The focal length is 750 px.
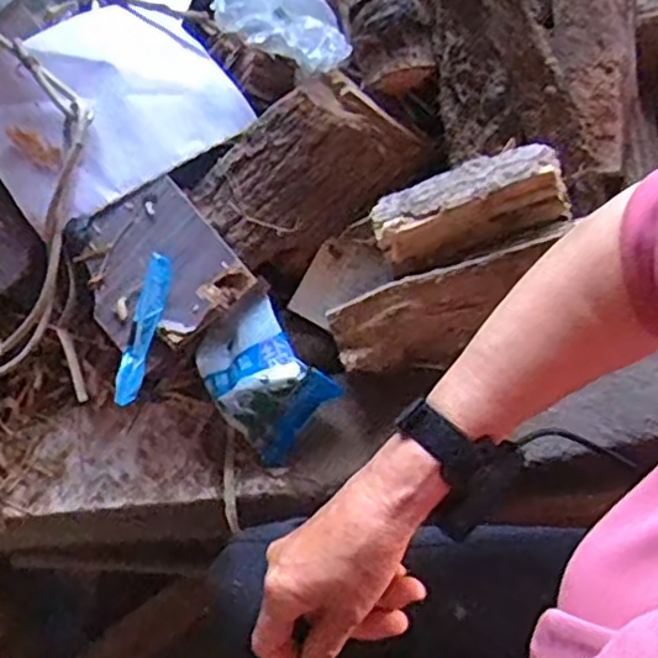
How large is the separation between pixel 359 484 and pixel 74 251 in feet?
0.998

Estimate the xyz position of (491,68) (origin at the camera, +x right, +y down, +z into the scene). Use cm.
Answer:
(12.4, -19.9, 57.4)

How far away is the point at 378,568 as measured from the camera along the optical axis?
0.432 m

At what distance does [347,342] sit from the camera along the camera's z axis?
60.8 cm

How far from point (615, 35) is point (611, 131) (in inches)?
2.82

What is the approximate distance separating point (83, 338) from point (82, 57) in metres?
0.229

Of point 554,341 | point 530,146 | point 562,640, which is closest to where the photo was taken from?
point 562,640

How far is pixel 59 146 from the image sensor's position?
1.898ft

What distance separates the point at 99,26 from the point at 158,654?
0.668 m

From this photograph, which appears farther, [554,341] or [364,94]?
[364,94]

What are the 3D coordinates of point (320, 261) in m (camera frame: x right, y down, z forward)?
(-0.008, -0.060, 0.662)

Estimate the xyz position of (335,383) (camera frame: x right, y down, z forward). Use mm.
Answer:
(5, 46, 637)

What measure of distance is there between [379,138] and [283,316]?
177 mm

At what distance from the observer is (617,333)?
40.5 centimetres

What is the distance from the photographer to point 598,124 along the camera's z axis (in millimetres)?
572

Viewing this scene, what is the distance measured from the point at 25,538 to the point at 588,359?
652 mm

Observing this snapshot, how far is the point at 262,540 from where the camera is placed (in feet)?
1.675

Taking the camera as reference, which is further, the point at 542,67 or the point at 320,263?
the point at 320,263

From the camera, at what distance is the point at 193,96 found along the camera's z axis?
605mm

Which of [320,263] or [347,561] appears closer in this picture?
[347,561]

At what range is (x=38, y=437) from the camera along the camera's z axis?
0.658 m

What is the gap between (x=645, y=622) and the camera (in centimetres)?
27.8

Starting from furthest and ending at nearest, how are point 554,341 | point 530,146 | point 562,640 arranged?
point 530,146, point 554,341, point 562,640
